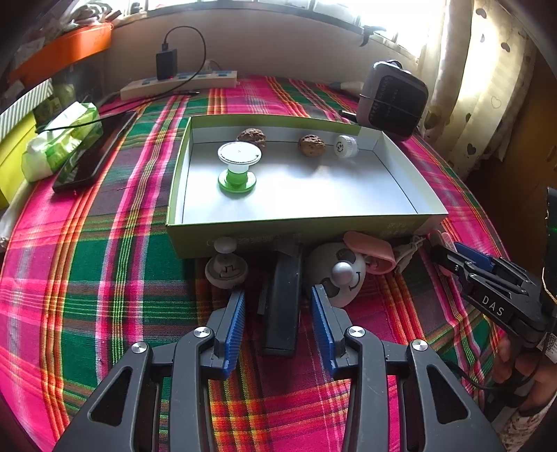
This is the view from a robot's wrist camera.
1. quick check: the surface at x=142, y=194 or the surface at x=390, y=135 closer to cam? Reply in plain English.
Closer: the surface at x=142, y=194
2. How far off is the surface at x=212, y=386 from whoever took this picture (mm)? Reply in plain English.
Approximately 93 mm.
3. camera to the surface at x=154, y=215 distance pls
Answer in mm. Reply in plain English.
I'd estimate 150 mm.
4. Say the depth of the surface at x=363, y=89. Answer in mm. Reply in plain English.
Close to 270 mm.
5. What's the z-distance of the surface at x=315, y=187 from the camera (mm)? Reply in plain English.
I'd estimate 195 mm.
6. Give the 3D distance separating the surface at x=390, y=135 and the surface at x=142, y=194. Answer in mm. Reply in plain English.
377 mm
7. What's the z-distance of the surface at x=242, y=180 from the camera (mm)? Reply in plain English.
That's 171 mm.
